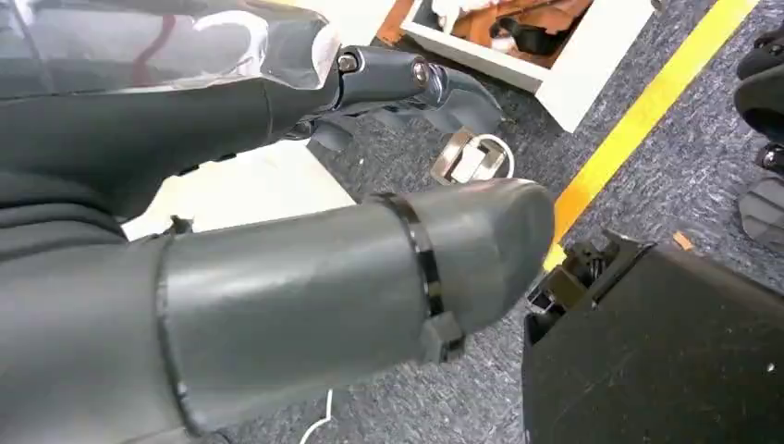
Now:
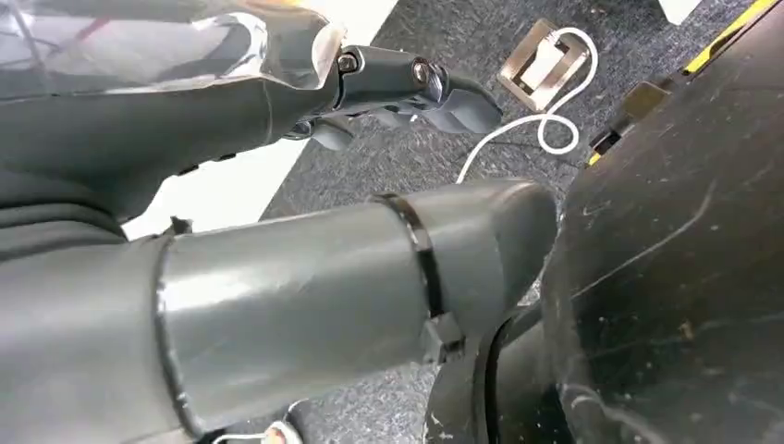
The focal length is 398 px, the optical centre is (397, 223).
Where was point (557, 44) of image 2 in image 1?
[479, 146]
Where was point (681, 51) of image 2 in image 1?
[578, 153]
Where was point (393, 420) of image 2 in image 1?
out of view
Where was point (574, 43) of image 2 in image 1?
[493, 146]
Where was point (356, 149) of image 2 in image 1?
hidden
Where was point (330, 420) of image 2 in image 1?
out of view
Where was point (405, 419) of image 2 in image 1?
out of view
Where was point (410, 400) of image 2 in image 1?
out of view
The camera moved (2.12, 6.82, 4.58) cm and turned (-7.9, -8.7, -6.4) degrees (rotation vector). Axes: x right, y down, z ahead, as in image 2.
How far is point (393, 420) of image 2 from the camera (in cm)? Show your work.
Same point in image 1: out of view, so can't triangulate
Depth ≈ 77.7 cm
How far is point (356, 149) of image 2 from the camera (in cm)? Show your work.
Same point in image 1: hidden, so can't triangulate
Depth ≈ 90.3 cm
